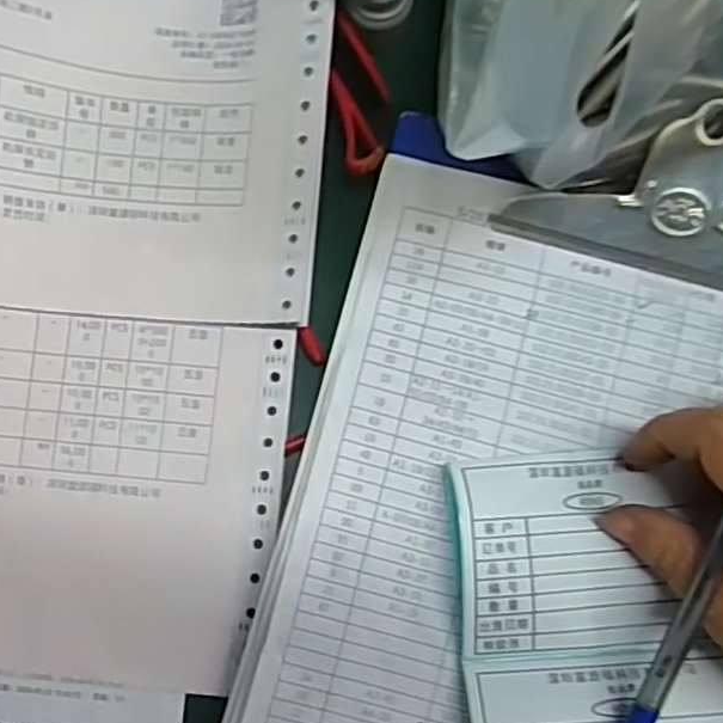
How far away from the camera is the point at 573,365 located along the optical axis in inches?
11.09

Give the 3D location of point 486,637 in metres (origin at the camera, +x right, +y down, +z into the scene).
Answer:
(0.042, 0.094, 0.247)

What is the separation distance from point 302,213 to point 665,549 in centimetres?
17.2

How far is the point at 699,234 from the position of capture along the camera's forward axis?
0.289 metres

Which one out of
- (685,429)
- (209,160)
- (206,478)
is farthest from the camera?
(209,160)

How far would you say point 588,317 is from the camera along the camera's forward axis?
286 millimetres

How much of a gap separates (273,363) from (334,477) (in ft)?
0.174

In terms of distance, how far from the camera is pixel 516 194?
29.6 cm

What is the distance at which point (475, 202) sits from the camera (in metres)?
0.297

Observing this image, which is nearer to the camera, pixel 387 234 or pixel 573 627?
pixel 573 627

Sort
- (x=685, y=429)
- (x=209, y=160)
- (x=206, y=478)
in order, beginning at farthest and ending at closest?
1. (x=209, y=160)
2. (x=206, y=478)
3. (x=685, y=429)

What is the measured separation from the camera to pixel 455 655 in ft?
0.817

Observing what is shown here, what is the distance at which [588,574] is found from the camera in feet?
0.858

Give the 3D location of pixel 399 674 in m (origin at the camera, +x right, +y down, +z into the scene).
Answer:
(0.013, 0.108, 0.248)

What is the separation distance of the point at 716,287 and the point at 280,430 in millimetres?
164

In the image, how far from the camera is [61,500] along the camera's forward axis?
0.271 m

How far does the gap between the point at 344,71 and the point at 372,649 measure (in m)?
0.212

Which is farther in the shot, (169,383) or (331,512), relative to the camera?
(169,383)

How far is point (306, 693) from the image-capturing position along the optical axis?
0.240 metres

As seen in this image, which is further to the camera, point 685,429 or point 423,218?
point 423,218

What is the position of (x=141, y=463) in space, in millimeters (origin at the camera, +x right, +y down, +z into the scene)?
(-83, 39, 276)

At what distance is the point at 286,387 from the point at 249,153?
0.297ft

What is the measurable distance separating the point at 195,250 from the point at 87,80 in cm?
7.9
